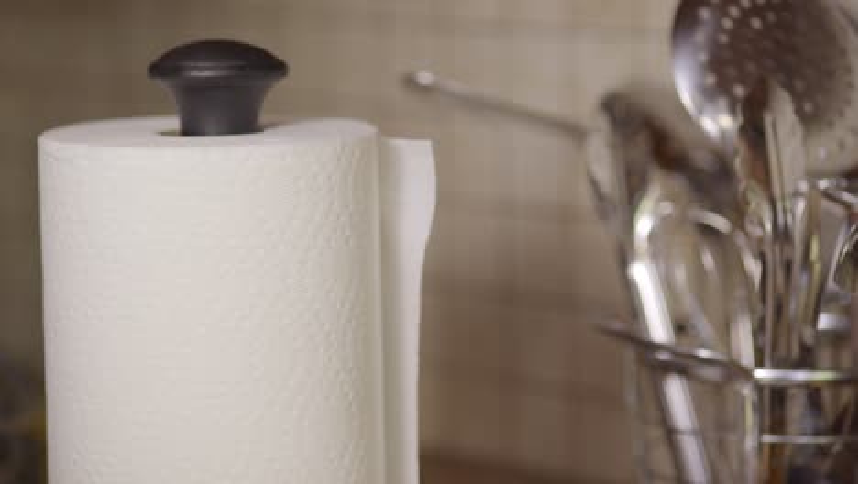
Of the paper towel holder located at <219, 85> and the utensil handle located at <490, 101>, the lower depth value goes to the paper towel holder.
